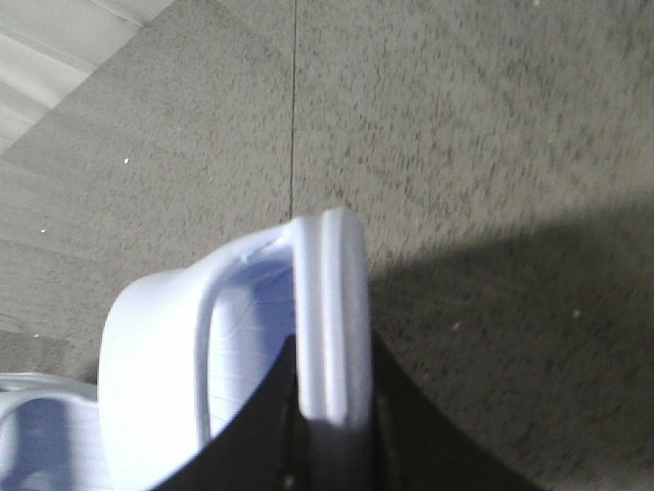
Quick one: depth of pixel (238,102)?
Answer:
0.437 m
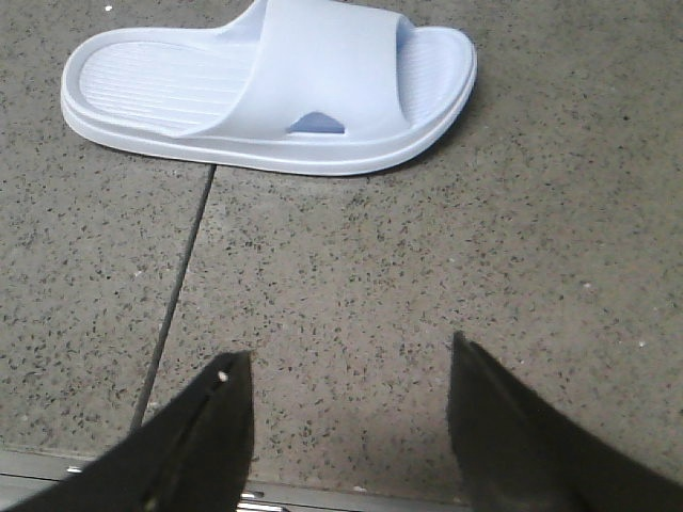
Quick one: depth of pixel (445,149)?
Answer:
0.305 m
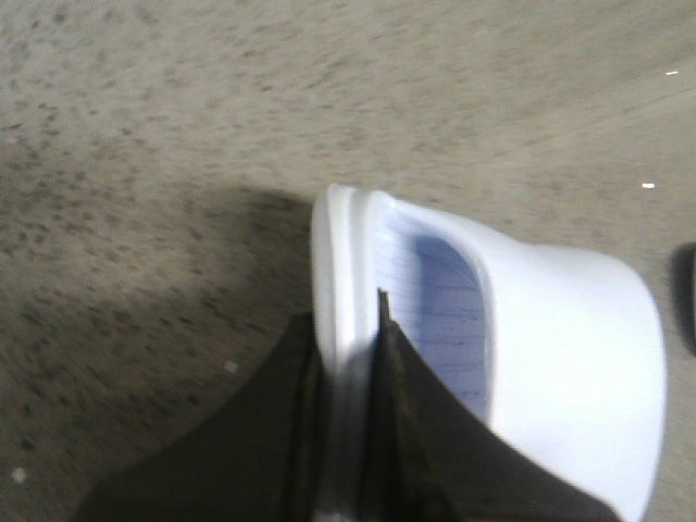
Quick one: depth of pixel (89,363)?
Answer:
0.136 m
